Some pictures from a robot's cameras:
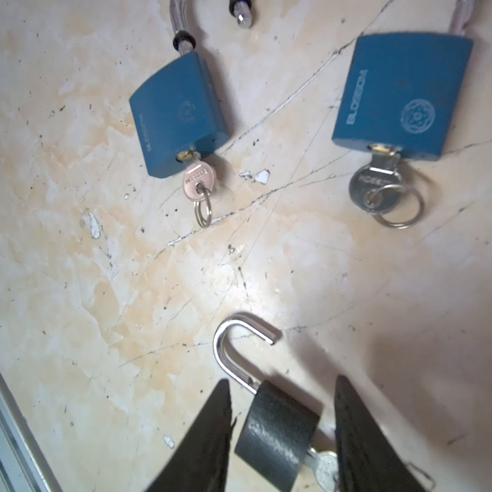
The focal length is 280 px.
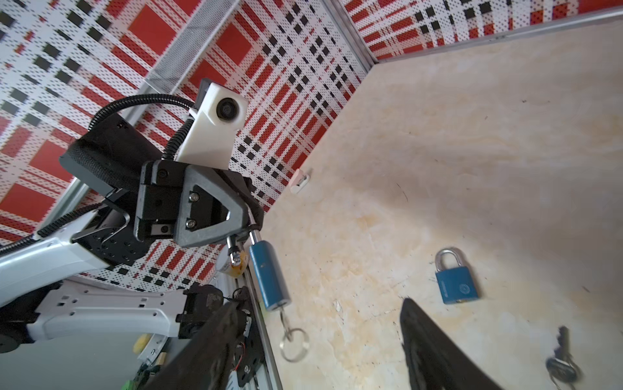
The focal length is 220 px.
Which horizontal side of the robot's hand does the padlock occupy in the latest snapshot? Right.
